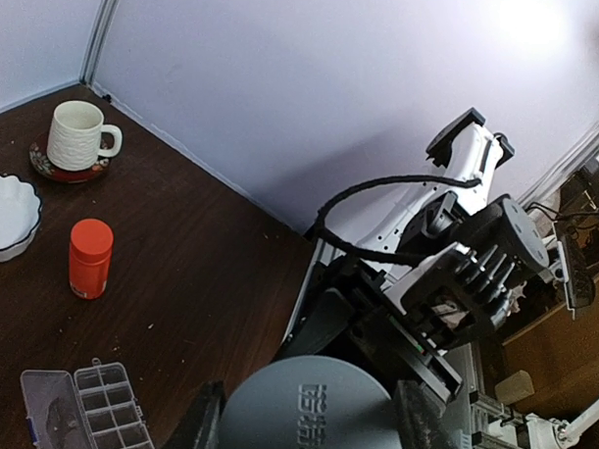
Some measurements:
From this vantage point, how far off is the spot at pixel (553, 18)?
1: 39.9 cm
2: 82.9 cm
1: 39.9 cm
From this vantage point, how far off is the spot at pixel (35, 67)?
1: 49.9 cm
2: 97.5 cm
1: 49.9 cm
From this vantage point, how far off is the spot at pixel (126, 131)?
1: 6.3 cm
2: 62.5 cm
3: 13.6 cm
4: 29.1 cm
2: 62.5 cm
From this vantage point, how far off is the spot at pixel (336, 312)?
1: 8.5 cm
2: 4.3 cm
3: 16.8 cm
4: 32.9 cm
3: 16.8 cm
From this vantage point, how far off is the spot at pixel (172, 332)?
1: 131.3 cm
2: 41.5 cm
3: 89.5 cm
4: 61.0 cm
2: 41.5 cm
